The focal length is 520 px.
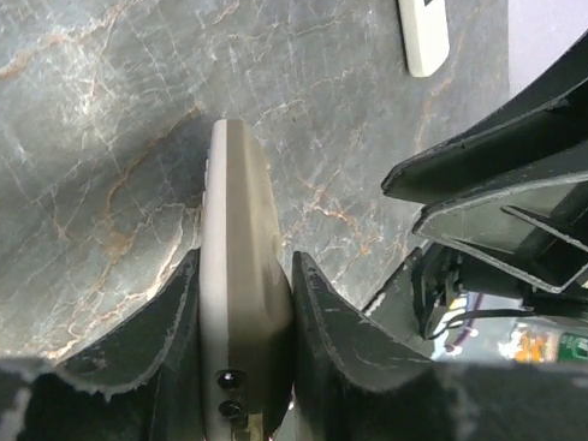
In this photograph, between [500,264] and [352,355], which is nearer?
[352,355]

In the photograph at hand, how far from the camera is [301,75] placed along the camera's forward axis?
278 millimetres

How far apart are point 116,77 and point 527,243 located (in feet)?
0.59

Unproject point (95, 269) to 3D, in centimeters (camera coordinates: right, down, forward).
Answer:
(-7.1, 1.8, 18.1)

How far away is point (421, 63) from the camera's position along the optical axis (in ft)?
1.27

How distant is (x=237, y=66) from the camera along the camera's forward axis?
23.4 cm

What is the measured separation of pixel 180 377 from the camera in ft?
0.26

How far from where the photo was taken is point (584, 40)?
0.23 metres

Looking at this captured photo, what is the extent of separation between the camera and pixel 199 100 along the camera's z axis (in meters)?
0.21

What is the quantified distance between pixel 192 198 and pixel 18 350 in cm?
8.9

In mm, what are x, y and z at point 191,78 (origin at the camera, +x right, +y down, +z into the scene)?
(-43, -59, 210)

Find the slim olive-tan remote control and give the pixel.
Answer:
(243, 257)

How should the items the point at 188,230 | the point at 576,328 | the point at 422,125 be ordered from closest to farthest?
1. the point at 188,230
2. the point at 422,125
3. the point at 576,328

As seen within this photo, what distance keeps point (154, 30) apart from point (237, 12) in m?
0.05

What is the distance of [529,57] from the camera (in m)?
0.68

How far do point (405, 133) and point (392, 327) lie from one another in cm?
15.1

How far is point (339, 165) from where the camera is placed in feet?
1.06

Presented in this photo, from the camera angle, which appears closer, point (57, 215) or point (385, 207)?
point (57, 215)
